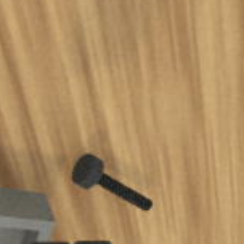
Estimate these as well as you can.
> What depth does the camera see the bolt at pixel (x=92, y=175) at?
0.149 metres
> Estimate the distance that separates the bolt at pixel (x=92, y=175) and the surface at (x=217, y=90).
0.045 metres
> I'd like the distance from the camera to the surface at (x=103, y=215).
0.169 metres
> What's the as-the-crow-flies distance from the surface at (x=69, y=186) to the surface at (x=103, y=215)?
0.017 metres
